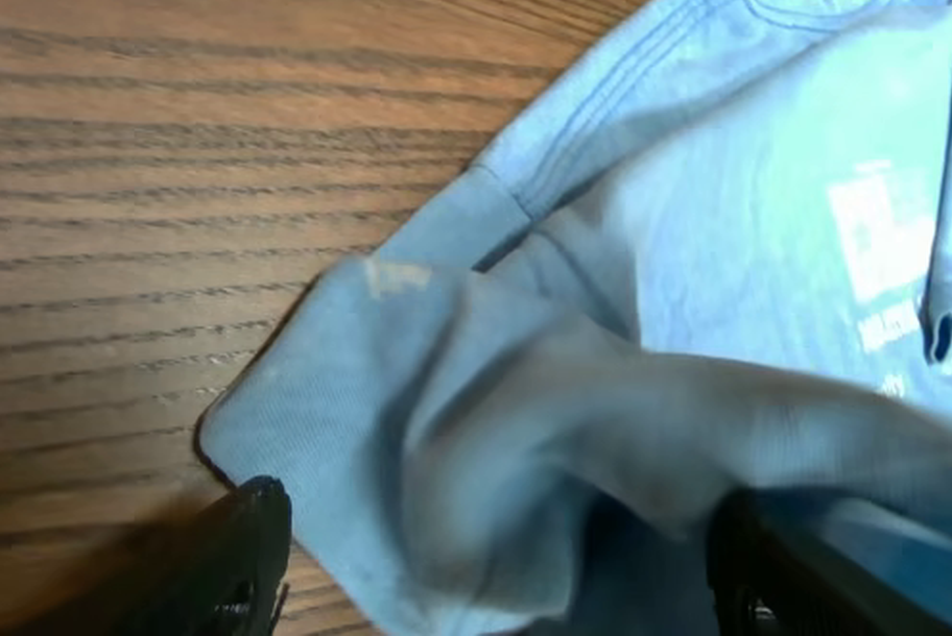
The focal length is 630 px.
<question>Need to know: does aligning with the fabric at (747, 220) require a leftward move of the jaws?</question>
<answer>no</answer>
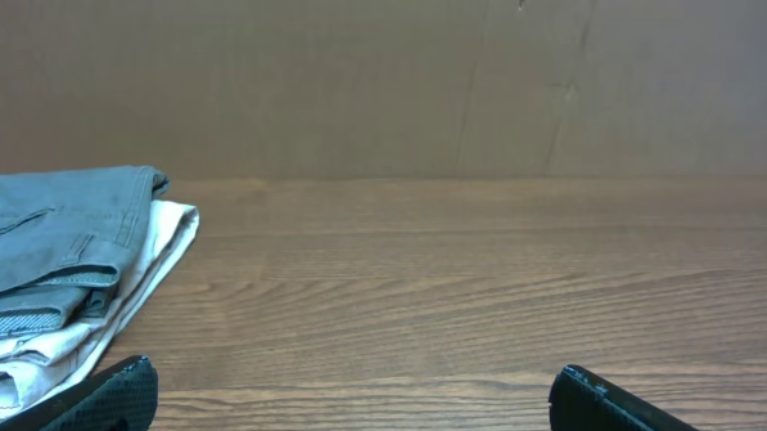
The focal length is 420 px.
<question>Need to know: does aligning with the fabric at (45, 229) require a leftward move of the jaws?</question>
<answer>yes</answer>
